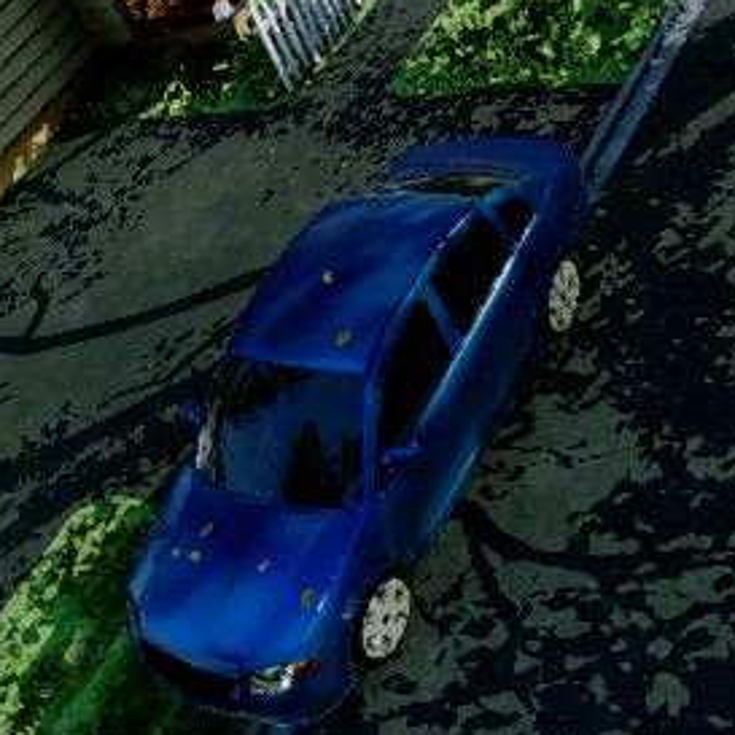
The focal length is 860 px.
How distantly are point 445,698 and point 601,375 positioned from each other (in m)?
2.56

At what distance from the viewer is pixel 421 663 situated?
5.07 m

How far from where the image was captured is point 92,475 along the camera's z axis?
7.52 m

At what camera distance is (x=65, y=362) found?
904 centimetres

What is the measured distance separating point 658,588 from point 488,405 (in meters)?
1.59

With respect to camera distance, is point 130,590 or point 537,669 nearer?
point 537,669

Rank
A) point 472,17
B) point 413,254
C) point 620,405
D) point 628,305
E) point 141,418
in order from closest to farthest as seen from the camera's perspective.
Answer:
point 413,254 → point 620,405 → point 628,305 → point 141,418 → point 472,17

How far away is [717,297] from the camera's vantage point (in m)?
6.28

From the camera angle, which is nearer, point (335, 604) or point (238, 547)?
point (335, 604)

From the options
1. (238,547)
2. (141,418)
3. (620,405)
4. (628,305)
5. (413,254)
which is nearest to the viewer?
(238,547)

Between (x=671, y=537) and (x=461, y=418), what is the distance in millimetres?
1429

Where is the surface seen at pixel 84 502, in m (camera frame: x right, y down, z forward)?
(-2.47, 1.20, 7.30)

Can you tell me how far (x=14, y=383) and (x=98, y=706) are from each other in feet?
14.8

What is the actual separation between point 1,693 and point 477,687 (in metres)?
3.70

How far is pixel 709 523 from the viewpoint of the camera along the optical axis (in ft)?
16.5

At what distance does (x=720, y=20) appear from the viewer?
8.72 meters

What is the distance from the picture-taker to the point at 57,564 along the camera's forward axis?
689 centimetres

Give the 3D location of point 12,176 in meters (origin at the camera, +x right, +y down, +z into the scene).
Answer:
(-5.20, -2.65, 13.03)

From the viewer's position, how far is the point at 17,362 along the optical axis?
938 cm

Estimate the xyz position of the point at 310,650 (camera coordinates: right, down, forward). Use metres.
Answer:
(-0.31, 1.58, 4.56)

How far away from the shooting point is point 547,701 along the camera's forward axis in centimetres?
460

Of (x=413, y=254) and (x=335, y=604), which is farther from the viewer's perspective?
(x=413, y=254)

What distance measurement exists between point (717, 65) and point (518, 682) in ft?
19.4
